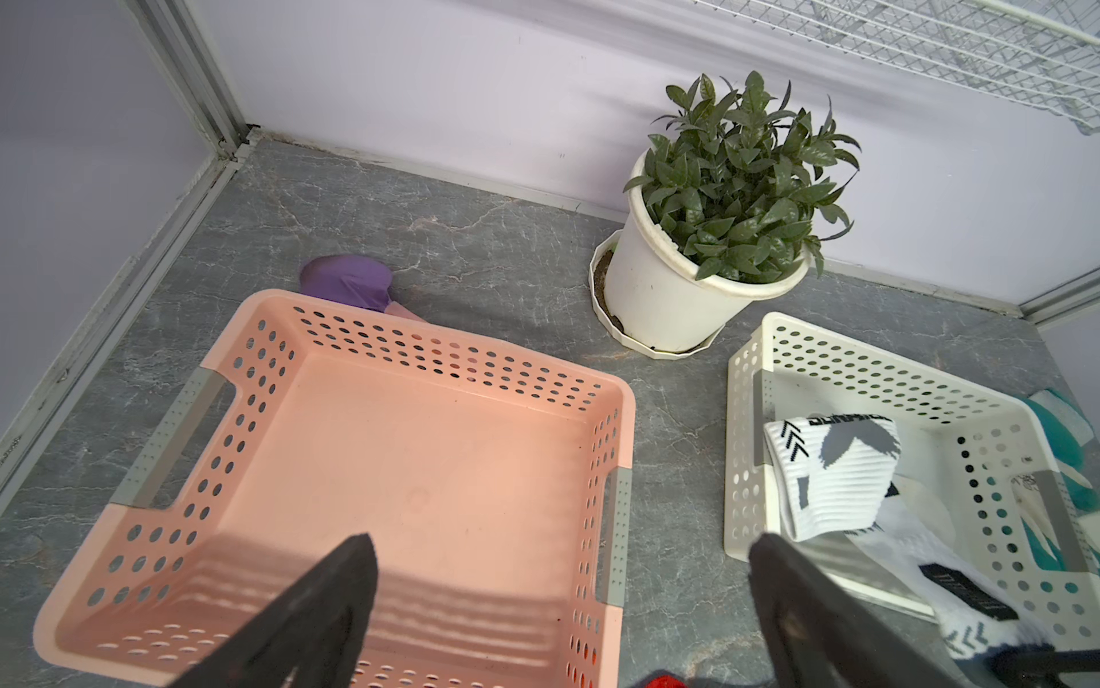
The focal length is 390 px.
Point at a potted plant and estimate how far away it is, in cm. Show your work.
Pixel: (719, 242)
Edges: (631, 178), (822, 259)
Size in the image = √((822 − 631)² + (259 − 178)²) = 207 px
Real size ≈ 16.6 cm
Distance = focal length × real size / size in the image = 390 × 16.6 / 207 = 31.3 cm
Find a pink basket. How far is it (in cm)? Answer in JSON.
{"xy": [433, 438], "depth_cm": 33.9}
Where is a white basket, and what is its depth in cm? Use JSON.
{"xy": [827, 374], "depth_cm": 42.7}
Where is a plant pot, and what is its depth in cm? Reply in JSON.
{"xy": [670, 311], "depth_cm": 35.6}
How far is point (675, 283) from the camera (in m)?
0.323
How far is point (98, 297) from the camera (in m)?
0.370
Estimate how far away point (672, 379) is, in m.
0.417
